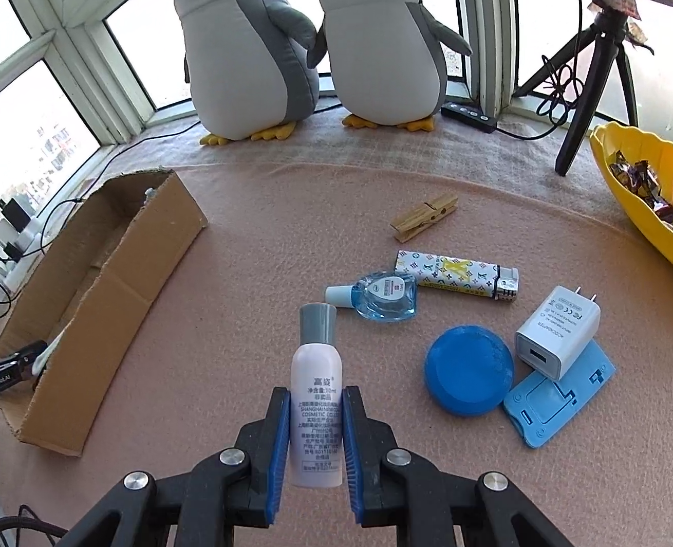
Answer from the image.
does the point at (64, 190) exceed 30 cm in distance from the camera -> yes
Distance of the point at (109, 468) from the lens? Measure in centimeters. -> about 15.7 cm
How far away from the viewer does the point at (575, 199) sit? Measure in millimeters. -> about 226 mm
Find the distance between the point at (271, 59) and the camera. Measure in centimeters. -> about 29.9 cm
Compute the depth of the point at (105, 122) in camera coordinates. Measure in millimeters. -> about 524 mm
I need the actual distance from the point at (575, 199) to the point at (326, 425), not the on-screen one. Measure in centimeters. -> about 28.5 cm
